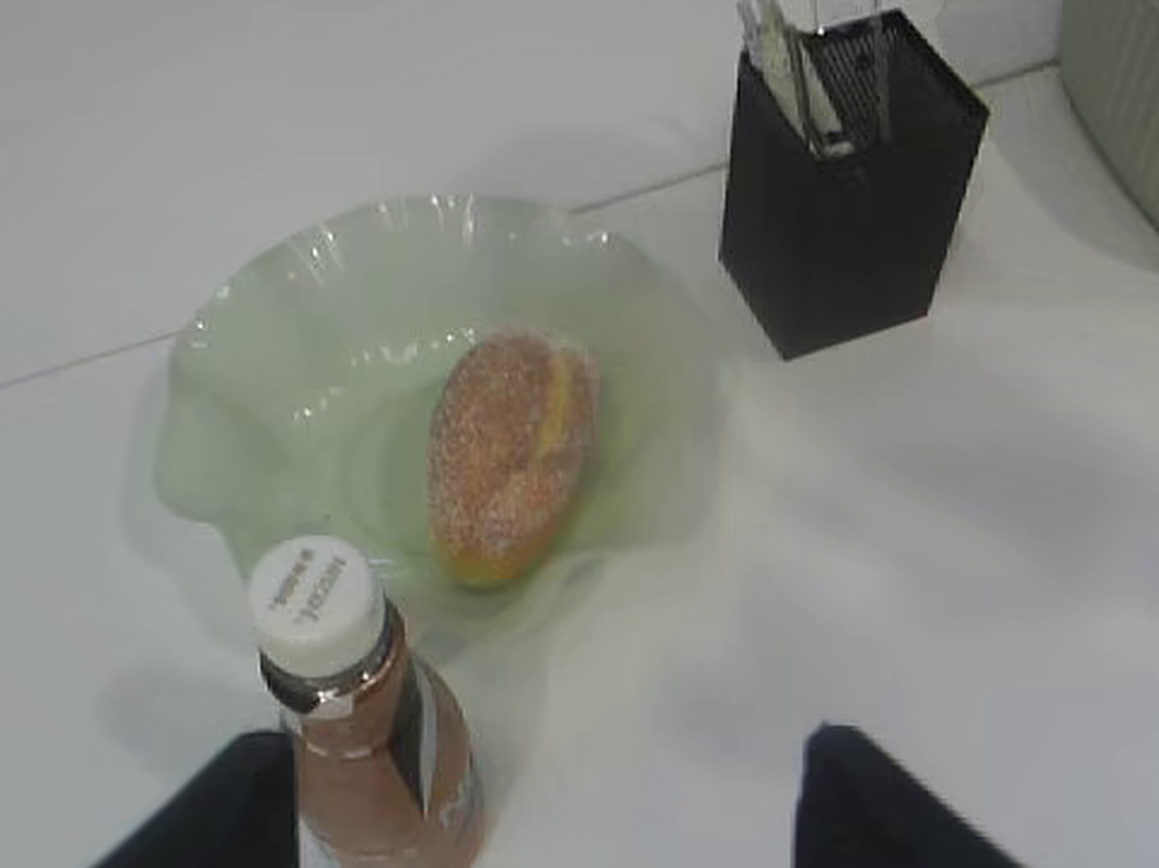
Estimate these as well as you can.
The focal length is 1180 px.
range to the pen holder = 0.455 m.
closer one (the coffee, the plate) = The coffee.
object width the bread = 0.061 m.
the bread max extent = 0.097 m.
